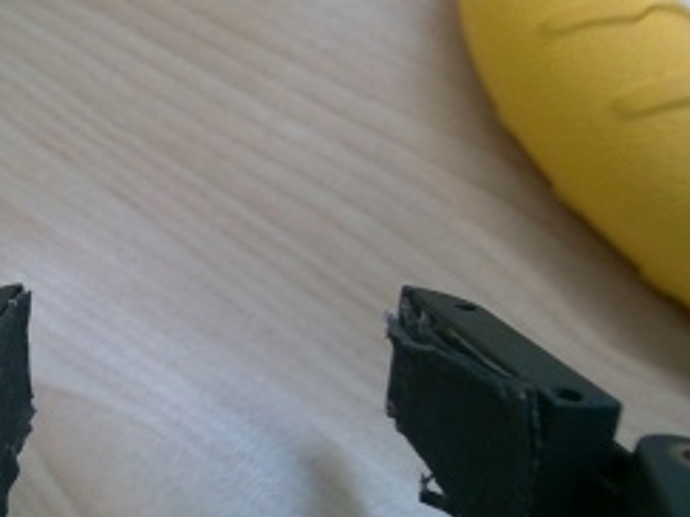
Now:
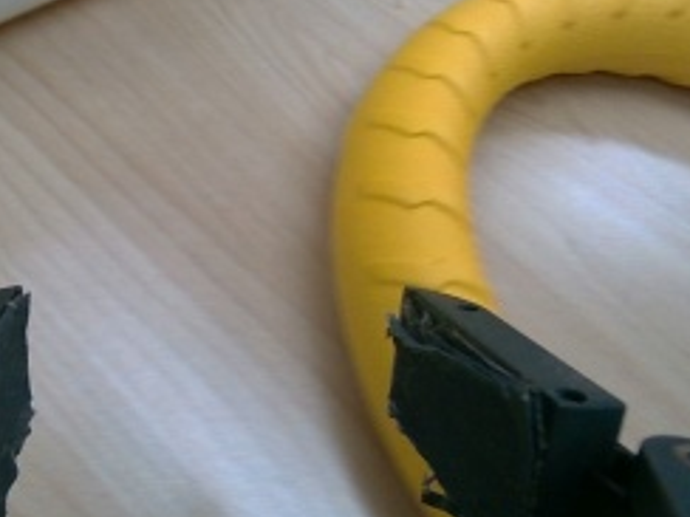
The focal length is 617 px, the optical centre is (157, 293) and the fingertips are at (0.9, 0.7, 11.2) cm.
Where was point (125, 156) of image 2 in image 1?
[214, 18]
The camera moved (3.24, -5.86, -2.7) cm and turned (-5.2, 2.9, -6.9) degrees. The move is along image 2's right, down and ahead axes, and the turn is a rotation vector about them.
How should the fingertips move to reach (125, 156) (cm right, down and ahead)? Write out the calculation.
In image 1: (214, 18)
Lens distortion: small
With the camera's turn undone = (214, 18) rotated by (5.2, -2.9, 6.9) degrees = (222, -43)
Parallax in y = -43 - 156 = -199 px
Pixels from centre = -43 - 293 = -336 px
Depth = (focal length * move down - pixels from centre * move ahead) / parallax = (617 * (-5.86) - (-336) * (-2.7)) / (-199) = (-3615.62 - 907.2) / (-199) = -4522.82 / (-199) = 22.7 cm
Right of the camera = (x - centre x) * depth / focal length = (125 - 157) * 22.7 / 617 = -1.2 cm
Down from the camera = (y - centre y) * depth / focal length = (156 - 293) * 22.7 / 617 = -5.0 cm
From the fingertips = (right, down, depth) - fingertips = (-1.2, -5.0, 22.7) - (0.9, 0.7, 11.2) = (-2.1, -5.7, 11.5) cm
Between the fingers? no
